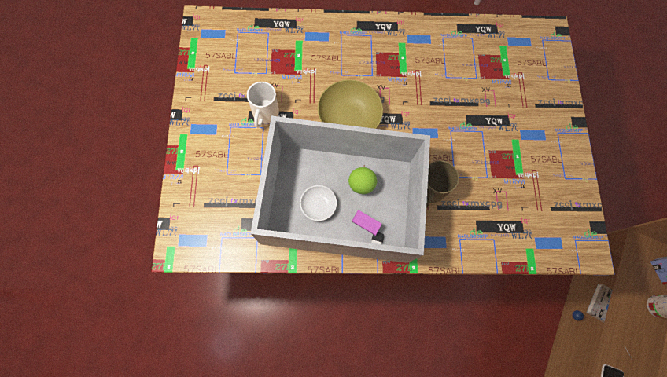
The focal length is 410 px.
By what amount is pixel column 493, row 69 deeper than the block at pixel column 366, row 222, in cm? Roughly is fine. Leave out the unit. 20
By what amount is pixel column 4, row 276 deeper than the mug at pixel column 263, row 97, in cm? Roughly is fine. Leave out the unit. 50
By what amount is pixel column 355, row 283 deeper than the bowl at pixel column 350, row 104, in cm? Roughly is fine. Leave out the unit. 52
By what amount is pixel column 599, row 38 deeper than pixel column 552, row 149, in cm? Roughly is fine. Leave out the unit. 93
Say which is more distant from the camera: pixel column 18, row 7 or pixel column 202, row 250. pixel column 18, row 7
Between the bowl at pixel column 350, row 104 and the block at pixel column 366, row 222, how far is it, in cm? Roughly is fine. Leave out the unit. 37
